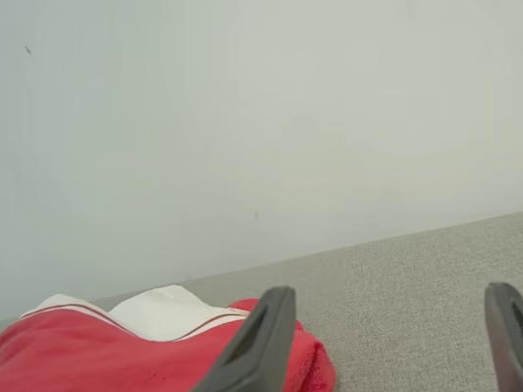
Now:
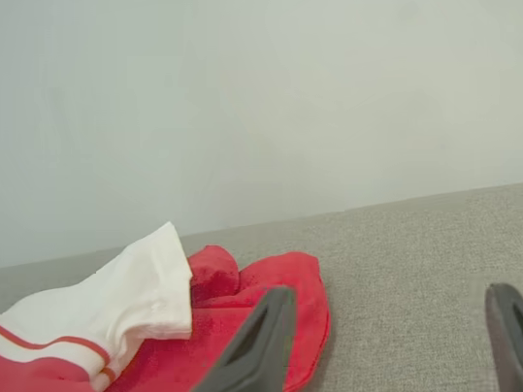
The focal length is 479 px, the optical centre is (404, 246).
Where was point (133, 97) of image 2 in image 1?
[90, 155]
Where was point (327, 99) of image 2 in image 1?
[281, 150]
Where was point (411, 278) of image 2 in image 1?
[357, 325]
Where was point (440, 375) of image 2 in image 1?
out of view
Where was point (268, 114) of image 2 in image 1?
[224, 167]
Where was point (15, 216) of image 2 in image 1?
out of view
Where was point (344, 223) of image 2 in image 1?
[297, 272]
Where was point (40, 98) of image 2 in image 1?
out of view
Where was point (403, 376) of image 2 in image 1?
out of view
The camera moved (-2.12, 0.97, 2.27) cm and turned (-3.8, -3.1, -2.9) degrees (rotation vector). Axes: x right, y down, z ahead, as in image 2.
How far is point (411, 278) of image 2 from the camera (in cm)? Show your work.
In image 1: (357, 325)
Lens distortion: small
With the camera's turn undone = (357, 325) rotated by (3.8, 3.1, 2.9) degrees = (380, 291)
Parallax in x = 380 - 411 = -31 px
Pixels from centre = 380 - 404 = -24 px
Depth = (focal length * move right - pixels from centre * move ahead) / parallax = (479 * (-2.12) - (-24) * 2.27) / (-31) = (-1015.48 - (-54.48)) / (-31) = -961 / (-31) = 31.0 cm
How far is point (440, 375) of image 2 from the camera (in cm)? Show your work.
In image 1: out of view, so can't triangulate
Depth by eye: about 23.3 cm
